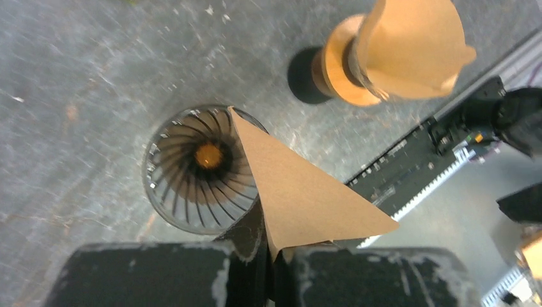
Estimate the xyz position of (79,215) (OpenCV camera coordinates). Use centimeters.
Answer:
(-27.1, 8.4, 37.9)

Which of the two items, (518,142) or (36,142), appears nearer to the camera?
(36,142)

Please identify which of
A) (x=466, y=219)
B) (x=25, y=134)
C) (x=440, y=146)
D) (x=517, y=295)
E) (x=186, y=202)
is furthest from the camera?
(x=517, y=295)

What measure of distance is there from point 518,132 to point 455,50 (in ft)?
0.913

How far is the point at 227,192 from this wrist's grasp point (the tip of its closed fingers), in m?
0.139

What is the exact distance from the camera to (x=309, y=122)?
0.458 metres

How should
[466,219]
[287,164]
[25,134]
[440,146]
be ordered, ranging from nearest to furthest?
[287,164] → [25,134] → [440,146] → [466,219]

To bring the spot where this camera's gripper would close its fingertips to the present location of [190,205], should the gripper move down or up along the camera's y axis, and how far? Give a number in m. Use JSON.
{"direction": "down", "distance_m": 0.027}

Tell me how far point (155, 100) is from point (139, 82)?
0.031 m

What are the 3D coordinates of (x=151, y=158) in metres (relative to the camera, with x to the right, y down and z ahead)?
(-0.097, 0.003, 0.215)

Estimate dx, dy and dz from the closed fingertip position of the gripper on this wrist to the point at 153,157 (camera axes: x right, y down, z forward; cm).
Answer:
(-9.4, -1.7, 6.8)

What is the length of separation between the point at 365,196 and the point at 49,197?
49.1 centimetres

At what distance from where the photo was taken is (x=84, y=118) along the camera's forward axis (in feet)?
1.194

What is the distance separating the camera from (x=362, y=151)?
1.632ft

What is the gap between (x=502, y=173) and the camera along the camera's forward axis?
0.610 meters

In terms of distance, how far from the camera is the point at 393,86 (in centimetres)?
24.4

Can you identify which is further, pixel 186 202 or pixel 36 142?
pixel 36 142

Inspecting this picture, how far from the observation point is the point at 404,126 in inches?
20.33

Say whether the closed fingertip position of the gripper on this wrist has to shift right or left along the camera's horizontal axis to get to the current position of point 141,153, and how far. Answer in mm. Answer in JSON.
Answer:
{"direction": "left", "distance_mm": 188}

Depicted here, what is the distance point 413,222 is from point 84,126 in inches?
23.25

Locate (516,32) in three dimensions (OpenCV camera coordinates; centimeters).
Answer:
(49.8, -25.2, 56.7)

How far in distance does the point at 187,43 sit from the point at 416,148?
1.458 ft

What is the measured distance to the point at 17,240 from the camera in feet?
1.188

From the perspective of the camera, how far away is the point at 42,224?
0.367 m

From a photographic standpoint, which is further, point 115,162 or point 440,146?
point 440,146

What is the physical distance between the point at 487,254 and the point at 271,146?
2.442ft

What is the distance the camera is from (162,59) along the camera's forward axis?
15.00 inches
